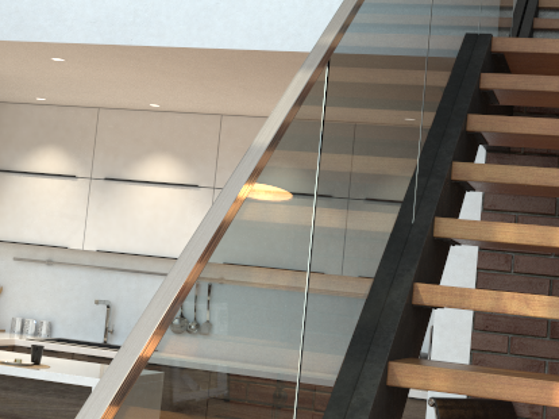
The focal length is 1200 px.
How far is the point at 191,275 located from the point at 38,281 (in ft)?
22.9

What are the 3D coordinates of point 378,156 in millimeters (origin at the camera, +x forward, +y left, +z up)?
(2538, -208, 113)

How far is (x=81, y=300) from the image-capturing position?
8116 mm

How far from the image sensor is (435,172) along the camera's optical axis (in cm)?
326

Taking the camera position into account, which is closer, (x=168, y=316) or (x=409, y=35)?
(x=168, y=316)

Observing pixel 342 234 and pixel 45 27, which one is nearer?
pixel 342 234

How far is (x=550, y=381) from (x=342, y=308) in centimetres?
49

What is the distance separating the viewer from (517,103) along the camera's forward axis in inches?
160

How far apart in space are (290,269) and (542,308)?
1.03m

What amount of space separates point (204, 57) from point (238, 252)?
417cm

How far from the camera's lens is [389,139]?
2.64 metres

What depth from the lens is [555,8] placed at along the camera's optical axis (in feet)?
19.9

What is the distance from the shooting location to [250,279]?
169cm

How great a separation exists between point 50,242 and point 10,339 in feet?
2.39

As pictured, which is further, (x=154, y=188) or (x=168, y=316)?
(x=154, y=188)

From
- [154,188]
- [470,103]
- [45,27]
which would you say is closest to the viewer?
[470,103]

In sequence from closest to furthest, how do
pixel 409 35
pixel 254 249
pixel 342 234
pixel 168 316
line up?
pixel 168 316 → pixel 254 249 → pixel 342 234 → pixel 409 35

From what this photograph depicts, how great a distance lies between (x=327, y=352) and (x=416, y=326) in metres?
0.76

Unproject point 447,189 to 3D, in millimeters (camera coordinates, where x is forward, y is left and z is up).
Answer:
(3284, -454, 55)

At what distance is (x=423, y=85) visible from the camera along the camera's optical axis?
3039 millimetres

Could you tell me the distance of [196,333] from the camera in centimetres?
148

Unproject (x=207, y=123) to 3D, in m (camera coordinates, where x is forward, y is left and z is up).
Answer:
(7.65, 0.46, 0.55)

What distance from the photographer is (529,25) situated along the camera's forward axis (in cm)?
573
